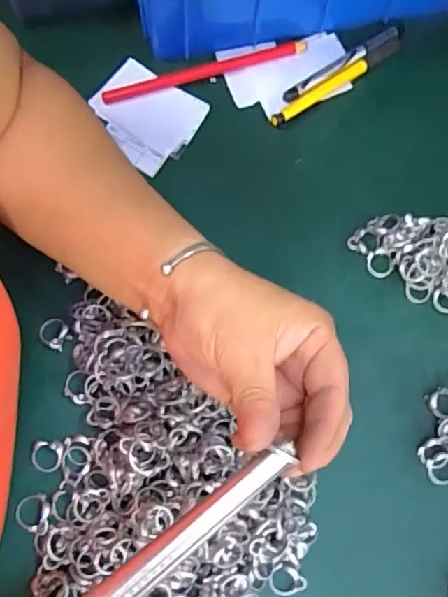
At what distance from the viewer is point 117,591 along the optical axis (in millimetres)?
235

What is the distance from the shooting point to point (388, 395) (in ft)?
1.220

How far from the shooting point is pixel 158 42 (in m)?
0.459

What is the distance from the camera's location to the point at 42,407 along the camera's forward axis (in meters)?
0.369

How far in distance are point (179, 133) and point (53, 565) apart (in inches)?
12.81

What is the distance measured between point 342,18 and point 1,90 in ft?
0.950

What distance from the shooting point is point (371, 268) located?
0.413m

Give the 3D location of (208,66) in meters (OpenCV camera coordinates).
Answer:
(-0.012, -0.180, 0.456)

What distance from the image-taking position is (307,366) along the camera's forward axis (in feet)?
0.845

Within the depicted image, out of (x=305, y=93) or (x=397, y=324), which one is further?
(x=305, y=93)

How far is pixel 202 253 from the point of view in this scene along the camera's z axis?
28.3 cm

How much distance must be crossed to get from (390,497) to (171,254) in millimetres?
229

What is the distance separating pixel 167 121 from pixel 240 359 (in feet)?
0.851

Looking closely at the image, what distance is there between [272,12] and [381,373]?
0.303 m

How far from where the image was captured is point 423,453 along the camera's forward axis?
1.201 feet

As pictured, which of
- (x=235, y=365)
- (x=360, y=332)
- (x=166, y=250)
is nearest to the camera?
(x=235, y=365)

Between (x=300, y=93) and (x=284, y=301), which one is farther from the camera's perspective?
(x=300, y=93)

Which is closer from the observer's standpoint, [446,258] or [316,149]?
[446,258]

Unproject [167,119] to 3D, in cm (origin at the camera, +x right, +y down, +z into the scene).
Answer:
(-4.4, -13.7, 44.3)

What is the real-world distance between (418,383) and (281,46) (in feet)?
0.945

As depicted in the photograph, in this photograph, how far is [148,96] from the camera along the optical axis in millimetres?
448

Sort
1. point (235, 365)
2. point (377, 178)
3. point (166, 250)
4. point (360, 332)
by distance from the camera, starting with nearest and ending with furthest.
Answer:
point (235, 365) < point (166, 250) < point (360, 332) < point (377, 178)

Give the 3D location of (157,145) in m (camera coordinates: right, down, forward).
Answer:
(-0.051, -0.115, 0.435)
